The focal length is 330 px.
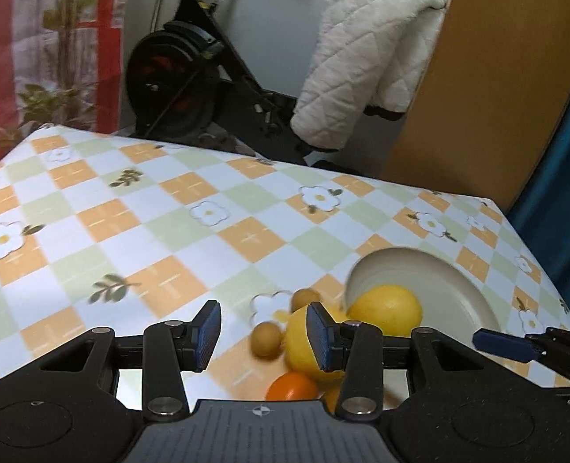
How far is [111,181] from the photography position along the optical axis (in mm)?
365

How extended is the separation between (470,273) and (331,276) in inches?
8.59

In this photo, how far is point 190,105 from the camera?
3.776 feet

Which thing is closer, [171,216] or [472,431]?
[472,431]

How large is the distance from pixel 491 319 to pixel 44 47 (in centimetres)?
106.0

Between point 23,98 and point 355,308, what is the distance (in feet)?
2.965

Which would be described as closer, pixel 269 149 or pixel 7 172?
pixel 7 172

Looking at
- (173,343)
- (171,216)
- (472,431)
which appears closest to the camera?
(472,431)

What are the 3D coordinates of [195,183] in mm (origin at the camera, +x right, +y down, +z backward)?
(-112, -61, -403)

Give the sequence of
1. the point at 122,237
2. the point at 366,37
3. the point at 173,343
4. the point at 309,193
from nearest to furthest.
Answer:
the point at 173,343
the point at 122,237
the point at 309,193
the point at 366,37

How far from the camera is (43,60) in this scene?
599mm

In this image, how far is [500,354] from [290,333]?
171 mm

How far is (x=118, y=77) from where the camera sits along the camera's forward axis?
0.887 m

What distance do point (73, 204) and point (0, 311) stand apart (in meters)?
0.156

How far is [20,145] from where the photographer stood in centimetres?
37.4

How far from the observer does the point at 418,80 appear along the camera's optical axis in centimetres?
73.6

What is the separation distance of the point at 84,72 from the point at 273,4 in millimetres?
795

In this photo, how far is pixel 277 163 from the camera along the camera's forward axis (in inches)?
19.47

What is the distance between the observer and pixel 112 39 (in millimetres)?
779

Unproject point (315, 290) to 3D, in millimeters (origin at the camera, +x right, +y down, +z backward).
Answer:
(31, 58, -323)

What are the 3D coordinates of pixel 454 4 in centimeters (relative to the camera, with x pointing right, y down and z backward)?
(33.5, -43.1, -45.9)

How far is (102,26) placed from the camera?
715 millimetres

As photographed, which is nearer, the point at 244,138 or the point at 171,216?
the point at 171,216
